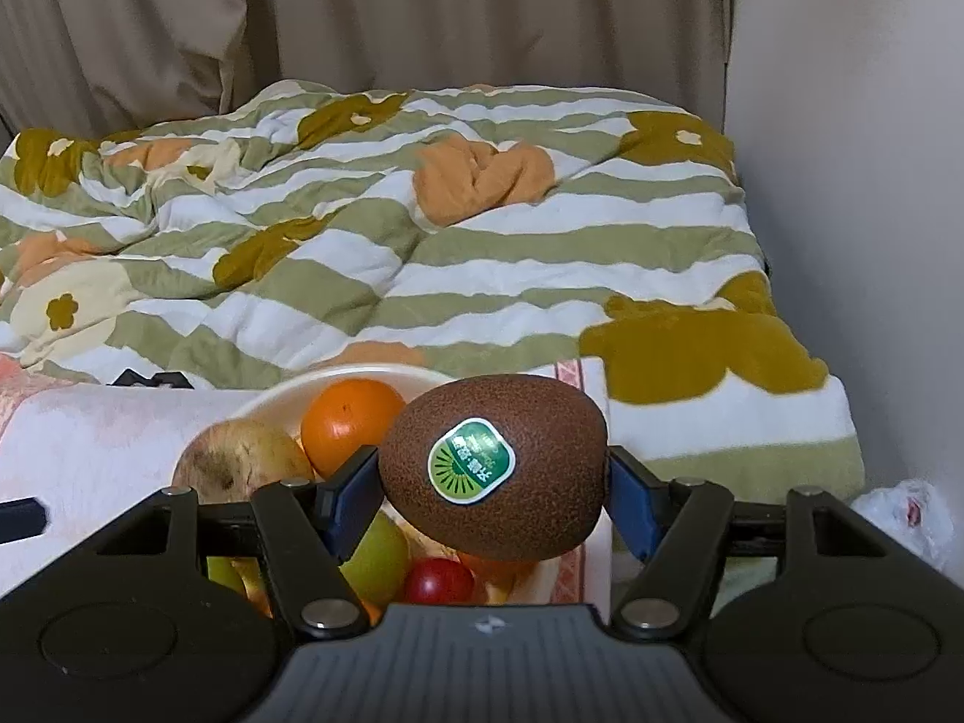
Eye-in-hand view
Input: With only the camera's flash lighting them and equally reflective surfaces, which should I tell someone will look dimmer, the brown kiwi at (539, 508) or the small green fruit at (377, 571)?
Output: The small green fruit.
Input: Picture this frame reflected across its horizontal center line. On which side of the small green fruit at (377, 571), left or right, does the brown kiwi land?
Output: Right.
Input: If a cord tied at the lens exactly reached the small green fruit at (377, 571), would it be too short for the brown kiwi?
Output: No.
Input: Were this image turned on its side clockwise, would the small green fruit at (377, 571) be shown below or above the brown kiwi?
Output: Above.
